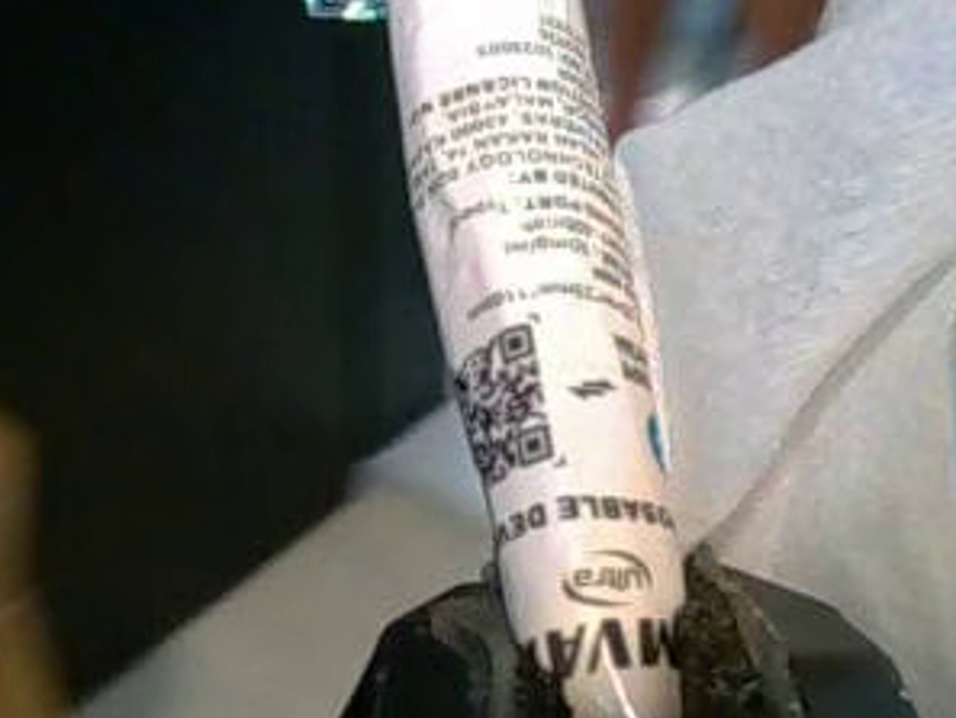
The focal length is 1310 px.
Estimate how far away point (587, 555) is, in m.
0.089
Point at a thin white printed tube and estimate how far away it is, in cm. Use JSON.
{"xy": [529, 259], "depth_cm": 10.0}
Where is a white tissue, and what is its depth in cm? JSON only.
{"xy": [938, 226], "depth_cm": 11.3}
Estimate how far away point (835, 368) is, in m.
0.112
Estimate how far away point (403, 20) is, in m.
0.114
